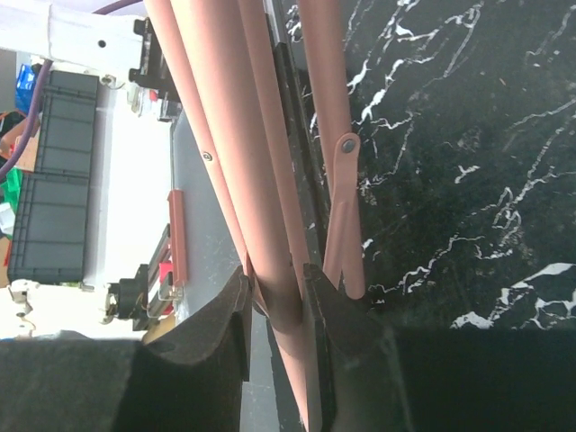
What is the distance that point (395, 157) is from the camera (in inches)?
10.58

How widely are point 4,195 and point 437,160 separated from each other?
274.1 cm

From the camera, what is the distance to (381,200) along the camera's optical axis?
27.9 centimetres

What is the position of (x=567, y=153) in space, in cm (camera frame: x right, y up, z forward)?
(12.3, 2.8, 17.1)

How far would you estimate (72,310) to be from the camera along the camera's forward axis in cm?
97.7

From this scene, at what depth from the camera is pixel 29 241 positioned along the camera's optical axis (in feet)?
6.611

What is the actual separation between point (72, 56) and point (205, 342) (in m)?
0.401

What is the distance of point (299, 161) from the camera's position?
0.399m

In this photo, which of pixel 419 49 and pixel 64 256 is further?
pixel 64 256

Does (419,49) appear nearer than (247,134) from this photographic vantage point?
No

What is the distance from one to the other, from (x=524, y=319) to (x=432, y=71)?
15.4cm

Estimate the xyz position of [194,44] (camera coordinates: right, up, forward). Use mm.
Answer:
(-20, 38, 86)

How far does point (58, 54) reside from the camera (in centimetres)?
37.4

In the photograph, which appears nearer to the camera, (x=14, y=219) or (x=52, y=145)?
(x=14, y=219)

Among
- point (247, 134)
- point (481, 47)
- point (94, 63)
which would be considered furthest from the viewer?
point (94, 63)

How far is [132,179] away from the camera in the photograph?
8.198ft

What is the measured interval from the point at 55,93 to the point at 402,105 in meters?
2.823

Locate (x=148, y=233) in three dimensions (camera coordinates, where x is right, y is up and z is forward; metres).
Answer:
(-0.856, -0.109, 2.394)

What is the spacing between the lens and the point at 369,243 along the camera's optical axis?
28.6 cm

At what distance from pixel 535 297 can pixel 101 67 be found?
0.413 metres

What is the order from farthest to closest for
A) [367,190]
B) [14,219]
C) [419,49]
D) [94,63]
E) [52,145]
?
[52,145]
[14,219]
[94,63]
[367,190]
[419,49]

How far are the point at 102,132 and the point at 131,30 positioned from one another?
7.939 feet

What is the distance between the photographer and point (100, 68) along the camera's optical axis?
0.392 metres
